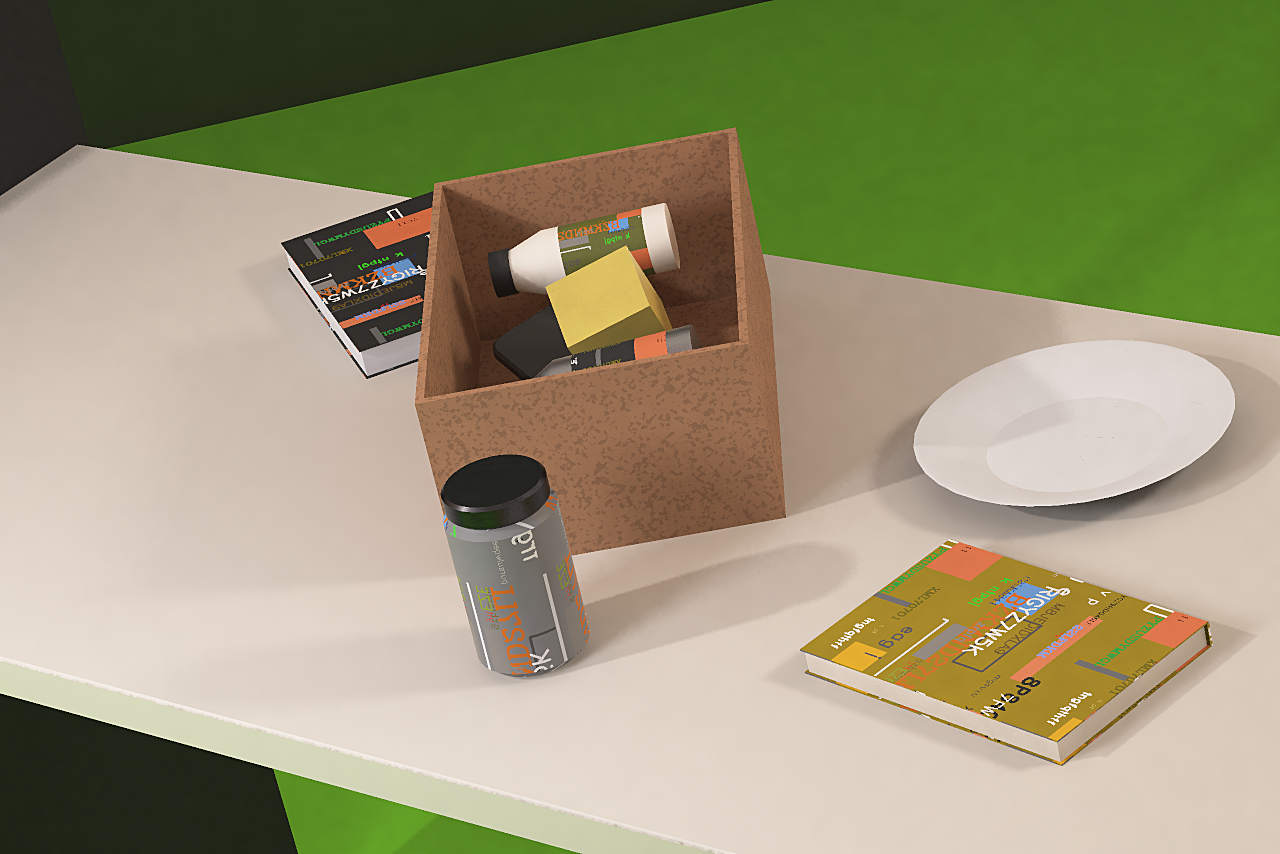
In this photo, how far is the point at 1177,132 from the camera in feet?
15.040

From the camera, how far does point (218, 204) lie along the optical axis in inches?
120.68

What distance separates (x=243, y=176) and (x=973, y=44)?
76.17 inches

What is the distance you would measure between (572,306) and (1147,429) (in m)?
0.359

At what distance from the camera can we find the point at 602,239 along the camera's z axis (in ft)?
8.718

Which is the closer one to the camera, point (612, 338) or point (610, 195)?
point (612, 338)

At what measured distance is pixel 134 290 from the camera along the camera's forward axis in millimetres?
2967

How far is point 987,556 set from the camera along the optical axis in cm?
239.3

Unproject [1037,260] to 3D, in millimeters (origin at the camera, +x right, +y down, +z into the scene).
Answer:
(416, -174, 4390)

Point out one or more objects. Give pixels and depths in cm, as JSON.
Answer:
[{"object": "cube", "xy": [607, 303], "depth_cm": 256.3}, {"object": "bottle", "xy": [586, 248], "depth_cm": 265.8}]

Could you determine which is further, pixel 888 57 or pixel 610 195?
pixel 888 57

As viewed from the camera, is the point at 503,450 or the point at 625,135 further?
the point at 625,135

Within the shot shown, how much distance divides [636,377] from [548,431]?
0.208 ft

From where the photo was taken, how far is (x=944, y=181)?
4595 mm

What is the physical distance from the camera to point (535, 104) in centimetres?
499.4

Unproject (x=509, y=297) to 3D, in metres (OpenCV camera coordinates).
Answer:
(-0.086, -0.085, 2.767)

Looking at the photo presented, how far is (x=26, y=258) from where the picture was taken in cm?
305.1

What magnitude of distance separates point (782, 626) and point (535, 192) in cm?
44.8
